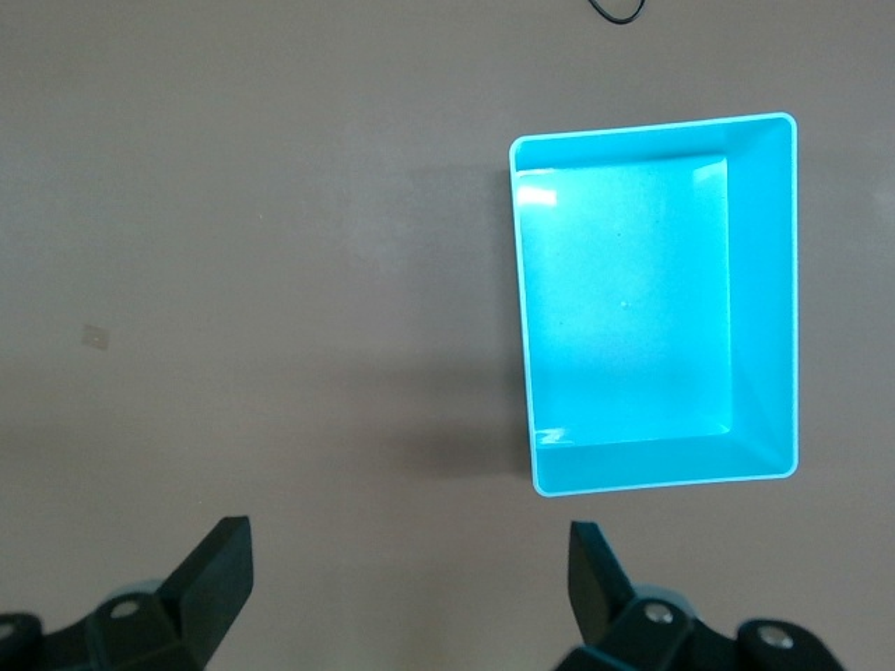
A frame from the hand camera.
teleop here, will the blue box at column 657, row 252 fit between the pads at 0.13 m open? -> No
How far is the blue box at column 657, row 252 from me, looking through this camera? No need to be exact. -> Roughly 56 cm from the viewpoint.
